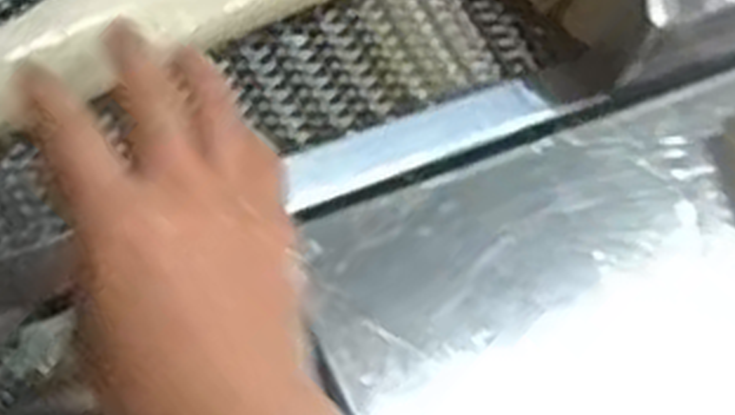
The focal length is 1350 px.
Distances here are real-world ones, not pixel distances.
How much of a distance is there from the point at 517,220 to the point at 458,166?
0.036 m

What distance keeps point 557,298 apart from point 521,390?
0.044m

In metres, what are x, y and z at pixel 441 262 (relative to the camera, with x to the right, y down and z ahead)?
(0.032, 0.024, 0.587)

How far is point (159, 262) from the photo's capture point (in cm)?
45.0

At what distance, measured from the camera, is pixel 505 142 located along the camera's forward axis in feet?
2.034

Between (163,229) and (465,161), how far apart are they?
19.3cm

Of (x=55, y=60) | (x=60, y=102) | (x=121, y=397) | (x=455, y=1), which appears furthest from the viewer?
(x=455, y=1)

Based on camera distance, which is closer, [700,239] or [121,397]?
[121,397]

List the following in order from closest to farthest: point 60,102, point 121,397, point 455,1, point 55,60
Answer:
point 121,397 < point 60,102 < point 55,60 < point 455,1

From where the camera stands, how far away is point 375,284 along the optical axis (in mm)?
578

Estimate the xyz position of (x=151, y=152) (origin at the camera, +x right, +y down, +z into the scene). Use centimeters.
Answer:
(-7.8, -2.0, 48.1)

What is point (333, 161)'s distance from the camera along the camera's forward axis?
599 millimetres

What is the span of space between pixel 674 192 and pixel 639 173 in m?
0.018

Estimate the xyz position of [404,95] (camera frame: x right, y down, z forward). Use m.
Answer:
(0.017, -0.053, 0.634)

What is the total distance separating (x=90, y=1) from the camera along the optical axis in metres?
0.573

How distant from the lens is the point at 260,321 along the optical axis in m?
0.456

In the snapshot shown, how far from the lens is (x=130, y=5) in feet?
1.898

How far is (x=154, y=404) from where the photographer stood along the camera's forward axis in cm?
43.9

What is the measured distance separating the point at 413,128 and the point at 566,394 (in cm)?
13.5

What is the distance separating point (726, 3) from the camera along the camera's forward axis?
614mm

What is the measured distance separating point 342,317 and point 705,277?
0.544 ft

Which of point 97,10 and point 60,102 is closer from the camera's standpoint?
point 60,102

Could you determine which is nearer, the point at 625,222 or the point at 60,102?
the point at 60,102
